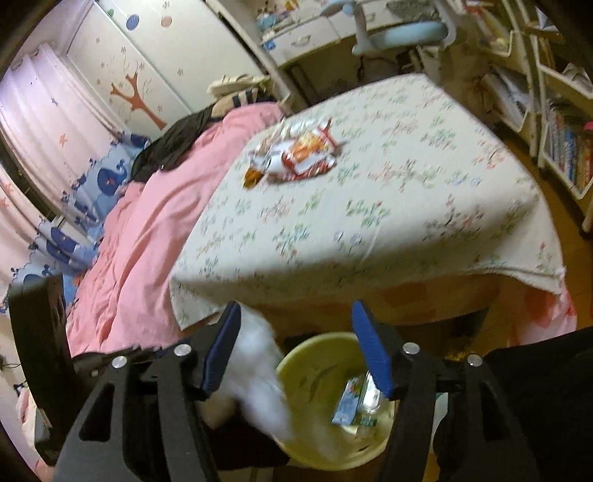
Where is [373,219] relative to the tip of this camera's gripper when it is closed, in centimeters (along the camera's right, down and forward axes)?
(6.5, -6.2, 5.8)

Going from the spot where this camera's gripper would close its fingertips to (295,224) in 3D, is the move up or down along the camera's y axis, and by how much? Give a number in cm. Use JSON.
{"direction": "up", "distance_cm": 6.2}

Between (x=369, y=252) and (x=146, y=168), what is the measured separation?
143.9 centimetres

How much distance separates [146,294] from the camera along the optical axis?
0.316m

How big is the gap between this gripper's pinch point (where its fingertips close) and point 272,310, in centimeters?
27.3

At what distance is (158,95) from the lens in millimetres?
1112

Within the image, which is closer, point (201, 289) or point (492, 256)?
point (492, 256)

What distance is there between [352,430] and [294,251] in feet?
1.351

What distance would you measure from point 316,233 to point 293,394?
0.307m

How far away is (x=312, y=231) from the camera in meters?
0.221

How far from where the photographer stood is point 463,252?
0.502ft

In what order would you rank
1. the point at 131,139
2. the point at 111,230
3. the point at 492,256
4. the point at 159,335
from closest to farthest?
the point at 492,256 → the point at 159,335 → the point at 111,230 → the point at 131,139

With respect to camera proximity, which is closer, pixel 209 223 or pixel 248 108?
pixel 209 223

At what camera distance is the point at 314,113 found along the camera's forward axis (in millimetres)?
486

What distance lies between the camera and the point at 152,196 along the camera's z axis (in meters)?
0.598

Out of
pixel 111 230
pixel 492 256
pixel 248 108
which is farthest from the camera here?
pixel 111 230

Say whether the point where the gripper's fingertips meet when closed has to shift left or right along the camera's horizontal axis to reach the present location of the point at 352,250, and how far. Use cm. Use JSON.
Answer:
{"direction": "right", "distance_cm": 4.7}

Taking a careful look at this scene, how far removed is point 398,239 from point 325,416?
1.374 feet

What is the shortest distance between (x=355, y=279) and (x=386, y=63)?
177.3 cm

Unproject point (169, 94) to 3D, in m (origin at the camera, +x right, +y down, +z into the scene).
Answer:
(-0.874, -1.064, 1.120)

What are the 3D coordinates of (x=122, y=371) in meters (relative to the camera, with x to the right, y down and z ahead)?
(-0.060, 0.042, 0.053)

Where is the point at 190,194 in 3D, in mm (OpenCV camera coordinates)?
(-236, -122, 463)

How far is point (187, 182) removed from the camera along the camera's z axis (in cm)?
48.2

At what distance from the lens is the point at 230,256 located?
27.2cm

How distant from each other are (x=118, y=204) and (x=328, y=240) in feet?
4.931

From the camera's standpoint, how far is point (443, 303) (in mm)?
253

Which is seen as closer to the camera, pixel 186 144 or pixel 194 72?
pixel 186 144
